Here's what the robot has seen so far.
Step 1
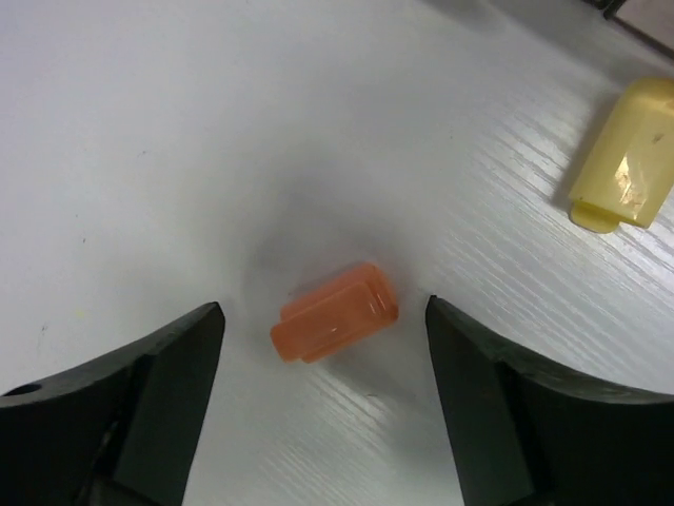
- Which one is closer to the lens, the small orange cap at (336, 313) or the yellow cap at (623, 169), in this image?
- The yellow cap
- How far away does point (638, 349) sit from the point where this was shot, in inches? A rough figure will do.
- Approx. 6 in
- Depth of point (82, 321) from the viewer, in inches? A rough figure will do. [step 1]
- Approx. 8 in
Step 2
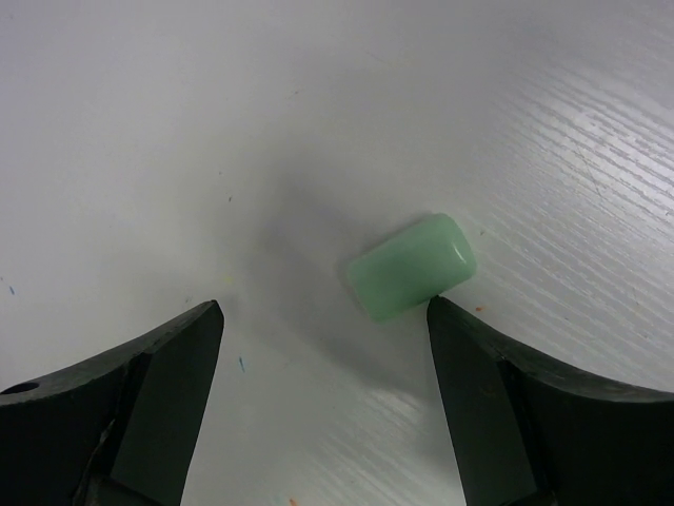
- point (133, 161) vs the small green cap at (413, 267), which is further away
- Point (133, 161)
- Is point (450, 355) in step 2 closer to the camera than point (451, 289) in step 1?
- Yes
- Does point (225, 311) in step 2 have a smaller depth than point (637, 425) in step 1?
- No
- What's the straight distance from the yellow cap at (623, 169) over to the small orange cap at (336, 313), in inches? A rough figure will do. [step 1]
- Approx. 4 in
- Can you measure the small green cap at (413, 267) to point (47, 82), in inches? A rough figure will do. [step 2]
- Approx. 7 in
